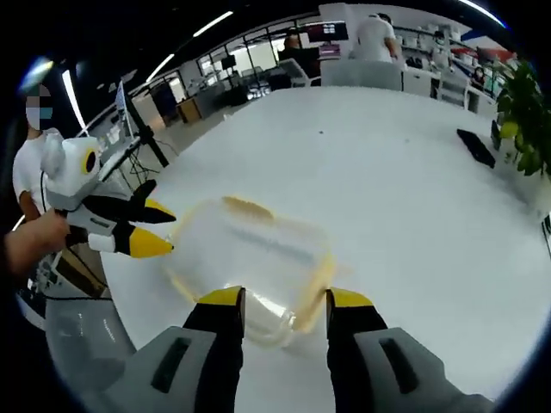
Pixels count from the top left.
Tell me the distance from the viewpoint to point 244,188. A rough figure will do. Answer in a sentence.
From where the picture was taken, point 244,188 is about 33 cm away.
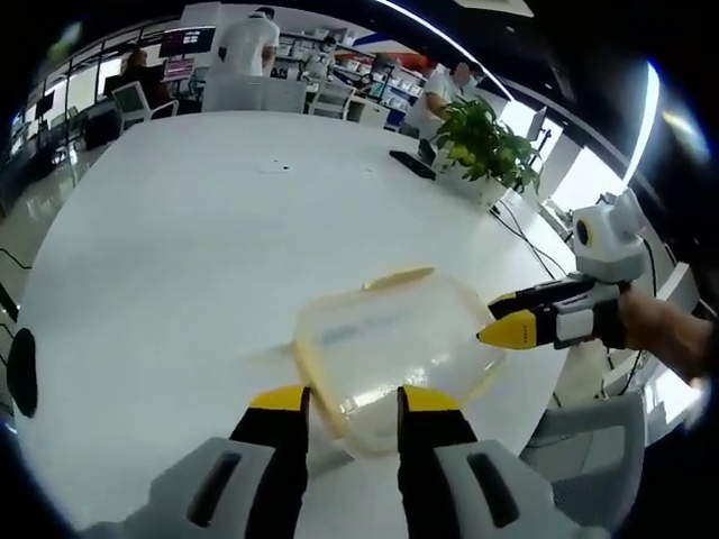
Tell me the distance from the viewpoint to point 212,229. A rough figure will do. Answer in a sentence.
From where the picture was taken, point 212,229 is about 25 cm away.
